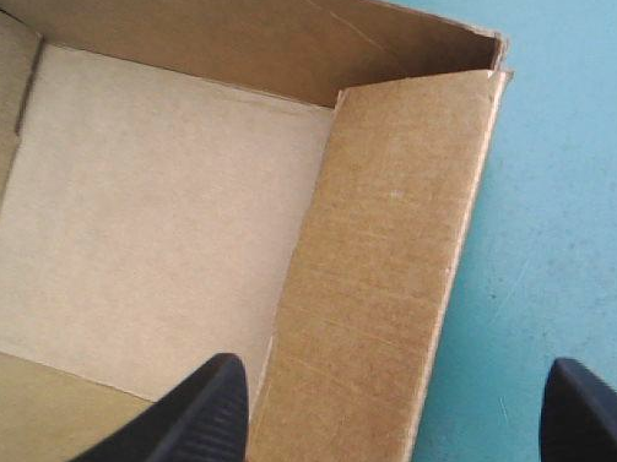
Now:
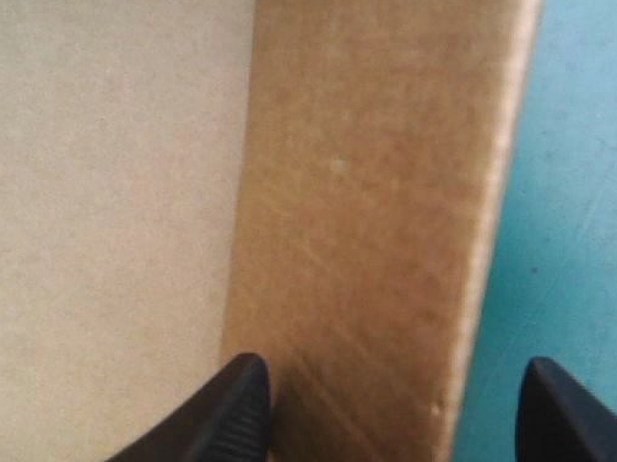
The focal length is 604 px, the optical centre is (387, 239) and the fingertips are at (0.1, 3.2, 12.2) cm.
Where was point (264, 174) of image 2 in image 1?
[334, 206]
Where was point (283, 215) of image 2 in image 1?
[351, 222]
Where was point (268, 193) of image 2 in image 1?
[337, 214]
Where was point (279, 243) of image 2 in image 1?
[346, 236]
